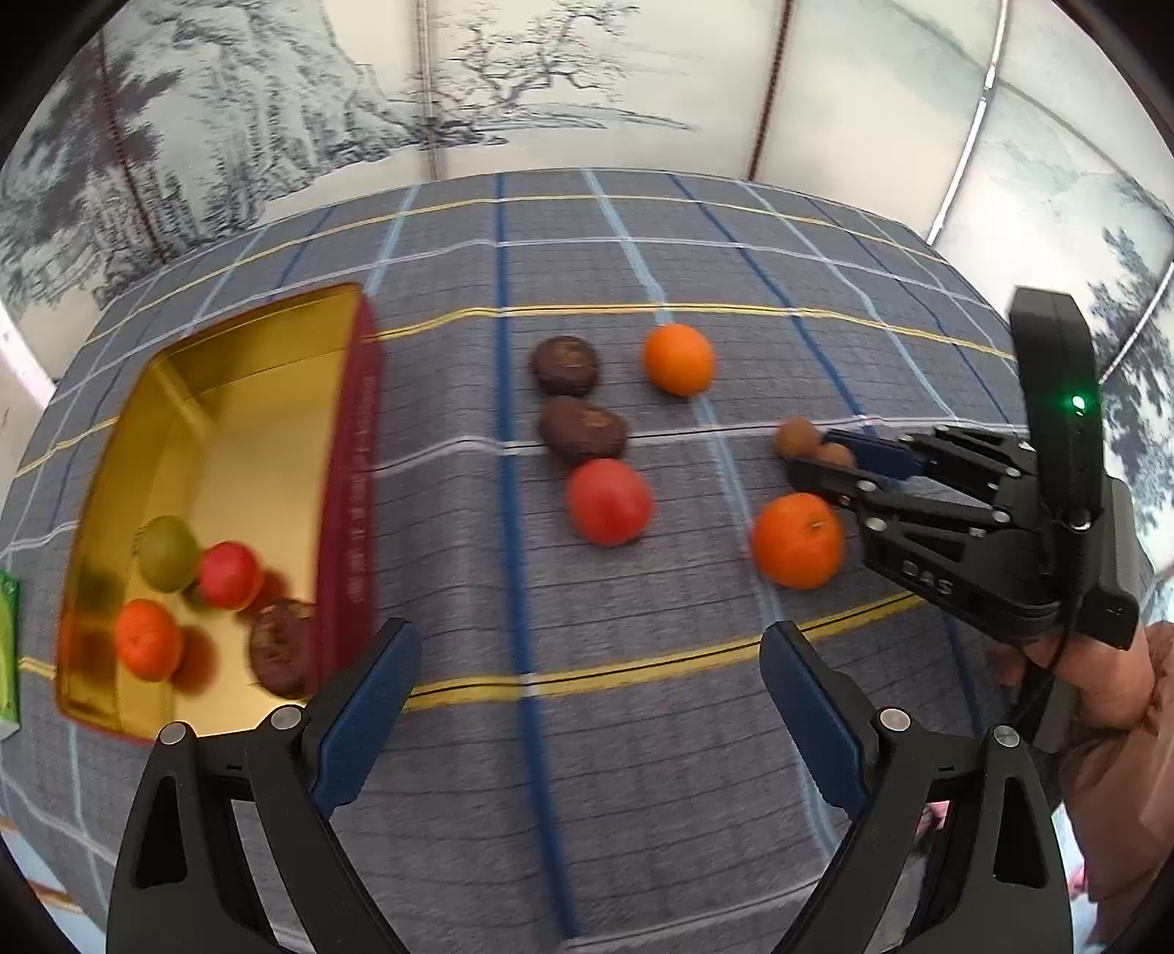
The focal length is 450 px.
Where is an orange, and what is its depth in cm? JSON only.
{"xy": [797, 538], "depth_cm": 16.1}
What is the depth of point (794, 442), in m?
0.204
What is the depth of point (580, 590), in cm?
17.8
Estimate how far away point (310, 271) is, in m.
0.309
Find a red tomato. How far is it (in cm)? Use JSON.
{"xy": [609, 498], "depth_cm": 16.7}
